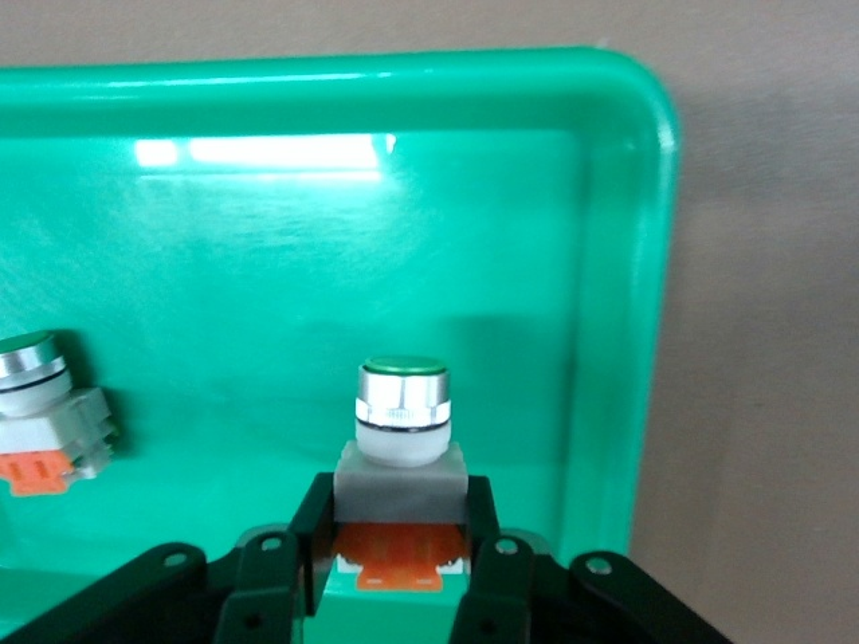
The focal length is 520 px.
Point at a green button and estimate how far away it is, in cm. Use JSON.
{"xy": [392, 365], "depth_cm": 14.3}
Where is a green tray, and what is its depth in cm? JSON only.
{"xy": [228, 231], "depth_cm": 19.8}
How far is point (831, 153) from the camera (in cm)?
16.9
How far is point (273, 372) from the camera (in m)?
0.215
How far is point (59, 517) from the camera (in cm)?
25.6
